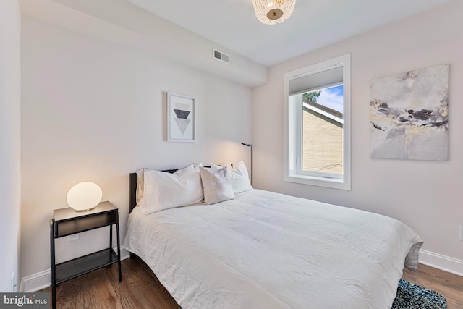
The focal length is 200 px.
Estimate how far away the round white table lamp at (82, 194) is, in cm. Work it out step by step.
Edges: (66, 196), (102, 196)
True size ≈ 32.5 cm
Size in pixels = 102 - 66 = 36 px
Distance from the camera = focal length * true size / size in pixels = 200 * 32.5 / 36 = 180.6 cm
